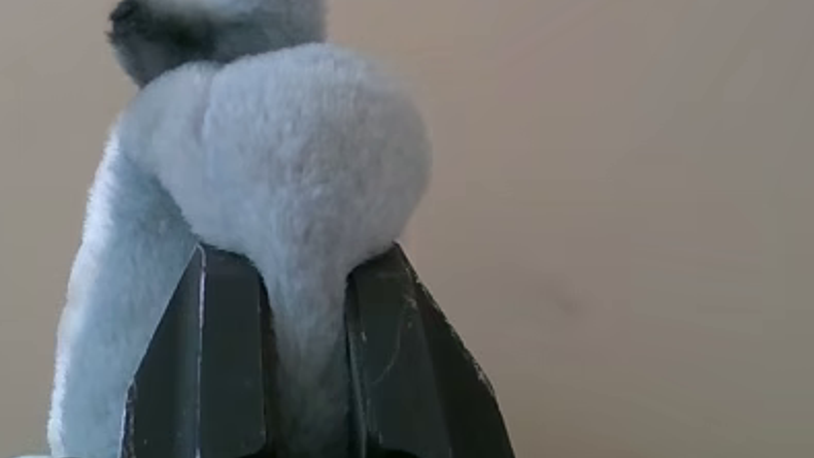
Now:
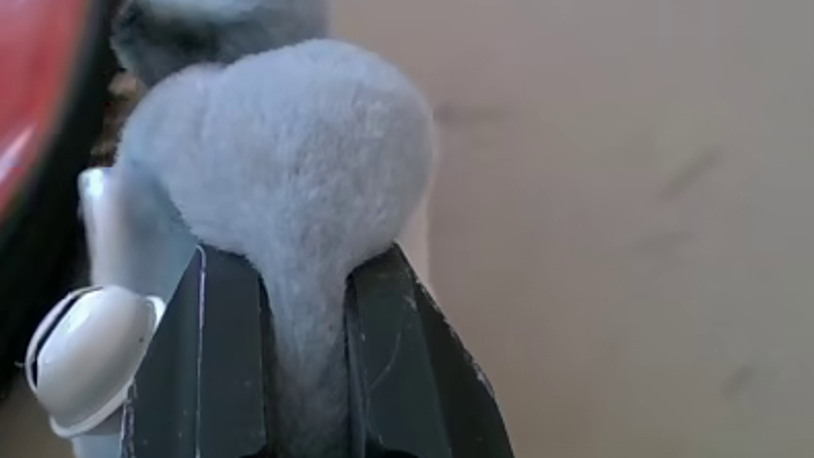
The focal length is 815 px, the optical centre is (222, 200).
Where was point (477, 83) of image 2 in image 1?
out of view
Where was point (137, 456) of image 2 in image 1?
on the gripper
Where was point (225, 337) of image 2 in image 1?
on the gripper
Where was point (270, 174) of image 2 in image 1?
moved
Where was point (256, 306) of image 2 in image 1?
on the gripper
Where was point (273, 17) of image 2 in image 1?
moved
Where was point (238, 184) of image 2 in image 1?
moved
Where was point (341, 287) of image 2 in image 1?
moved
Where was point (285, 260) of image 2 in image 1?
moved
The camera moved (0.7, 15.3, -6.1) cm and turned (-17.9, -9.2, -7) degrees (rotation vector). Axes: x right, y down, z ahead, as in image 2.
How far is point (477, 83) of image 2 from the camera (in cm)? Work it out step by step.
Same point in image 1: out of view, so can't triangulate
Depth ≈ 18.0 cm
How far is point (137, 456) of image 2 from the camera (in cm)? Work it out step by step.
Same point in image 1: it moves with the camera, so can't triangulate
Depth ≈ 7.9 cm
